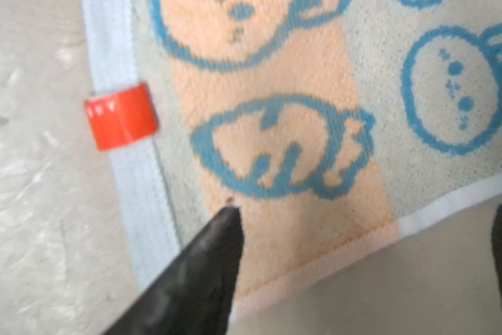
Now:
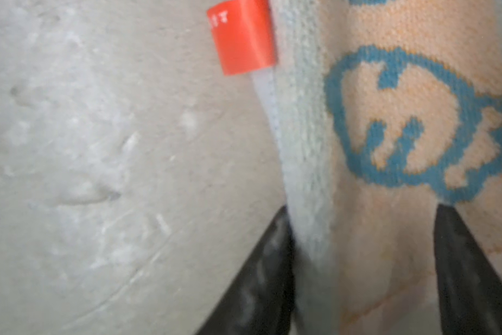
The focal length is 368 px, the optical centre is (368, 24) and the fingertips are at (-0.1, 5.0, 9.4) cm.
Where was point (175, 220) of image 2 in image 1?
[61, 134]
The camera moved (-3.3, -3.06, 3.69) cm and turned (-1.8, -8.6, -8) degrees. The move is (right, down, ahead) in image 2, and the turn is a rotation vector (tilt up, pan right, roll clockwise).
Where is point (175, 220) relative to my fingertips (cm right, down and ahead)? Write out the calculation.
Same point in image 1: (61, 134)
Lens distortion: small
Corrected for the turn = (61, 134) rotated by (1.8, 8.6, 8) degrees = (137, 76)
Parallax in y = 76 − 220 = -144 px
Pixels from centre = 76 − 24 = 52 px
Depth = (focal length × move down − pixels from centre × move ahead) / parallax = (368 × (-3.06) − 52 × 3.69) / (-144) = (-1126.08 − 191.88) / (-144) = -1317.96 / (-144) = 9.2 cm
Right of the camera ≈ -4.8 cm
Down from the camera ≈ 4.6 cm
From the fingertips = (right, down, depth) − fingertips = (-4.8, 4.6, 9.2) − (-0.1, 5.0, 9.4) = (-4.7, -0.4, -0.2) cm
Between the fingers? maybe
